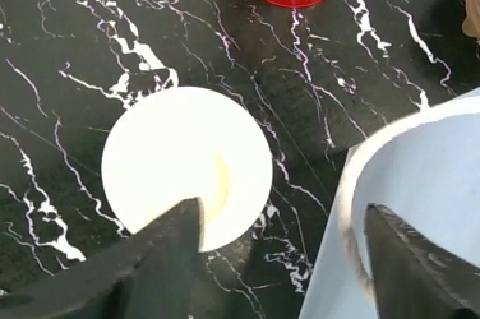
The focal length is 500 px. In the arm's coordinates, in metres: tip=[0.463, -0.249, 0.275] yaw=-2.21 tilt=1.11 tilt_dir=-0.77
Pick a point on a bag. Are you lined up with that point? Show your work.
Bag: at (475, 170)
Going straight down, the gripper lands at: (230, 235)
Error right in the picture: about 0.098 m
Error up in the picture: about 0.026 m
Picture right, in the arm's axes = (cos(yaw), sin(yaw)) = (cos(-2.21), sin(-2.21)) = (-0.597, -0.803)
Picture up, in the arm's axes = (-sin(yaw), cos(yaw)) = (0.803, -0.597)
Move = error right * picture right + error up * picture up = 0.098 * (-0.597, -0.803) + 0.026 * (0.803, -0.597) = (-0.038, -0.094) m
Target = tip + move = (0.463, -0.249) + (-0.038, -0.094) = (0.425, -0.343) m
Length of the move = sqrt((-0.038)^2 + (-0.094)^2) = 0.101 m
Lined up (within 0.02 m)? 0.101 >= 0.02, so no
